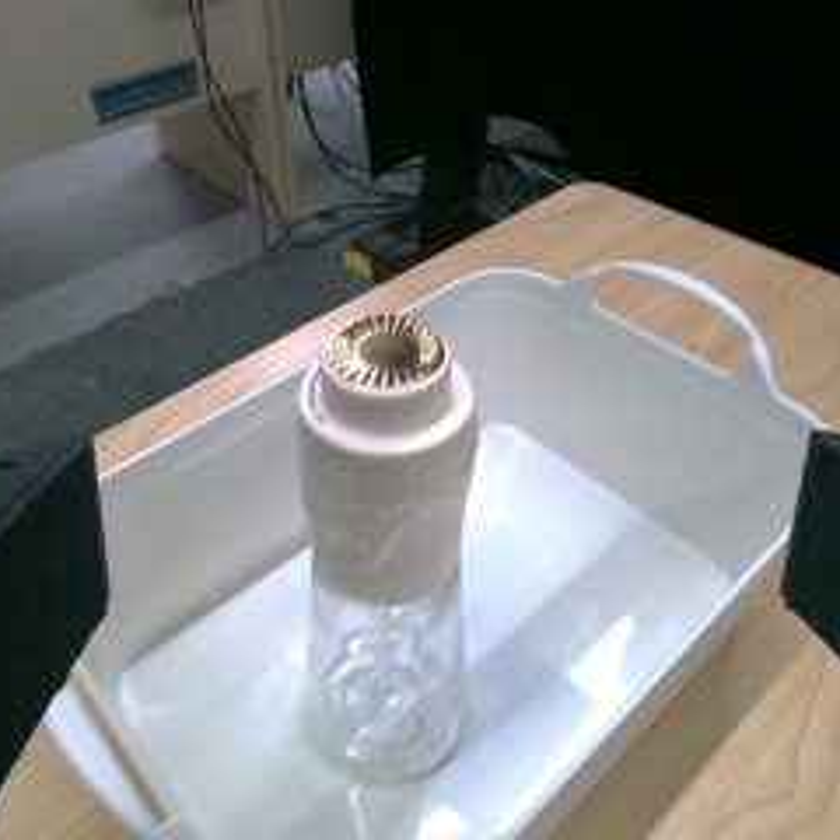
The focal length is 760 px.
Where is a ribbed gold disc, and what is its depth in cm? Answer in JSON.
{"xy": [383, 351], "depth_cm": 18.0}
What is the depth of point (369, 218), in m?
1.81
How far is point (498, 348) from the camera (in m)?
0.38
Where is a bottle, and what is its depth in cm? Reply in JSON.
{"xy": [390, 428], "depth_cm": 17.5}
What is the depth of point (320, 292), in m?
1.60
